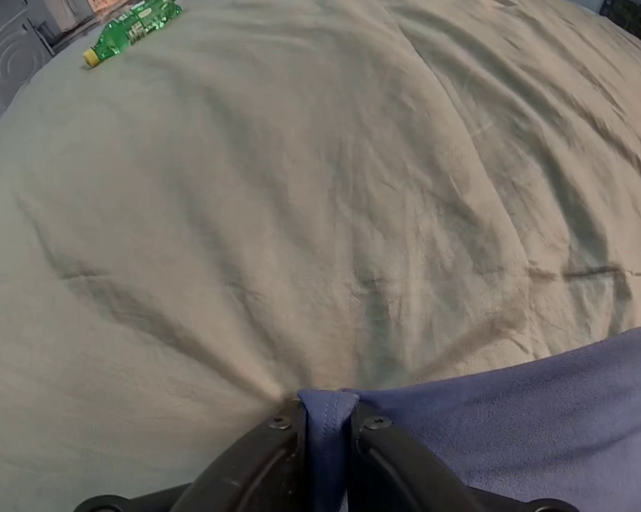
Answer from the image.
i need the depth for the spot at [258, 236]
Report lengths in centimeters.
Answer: 14 cm
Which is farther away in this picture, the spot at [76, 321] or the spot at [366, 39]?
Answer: the spot at [366, 39]
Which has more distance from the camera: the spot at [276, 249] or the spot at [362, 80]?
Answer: the spot at [362, 80]
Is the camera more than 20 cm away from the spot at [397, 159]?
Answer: nope
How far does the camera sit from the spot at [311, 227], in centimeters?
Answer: 14 cm
